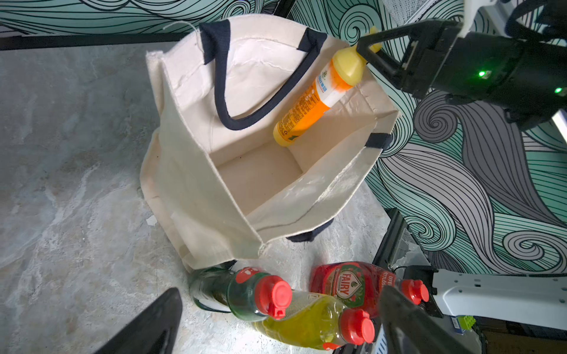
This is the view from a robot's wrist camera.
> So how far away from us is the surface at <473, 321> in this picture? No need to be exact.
67cm.
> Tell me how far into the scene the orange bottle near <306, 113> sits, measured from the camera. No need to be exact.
Roughly 35cm.
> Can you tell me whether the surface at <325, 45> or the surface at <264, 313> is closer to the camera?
The surface at <264, 313>.
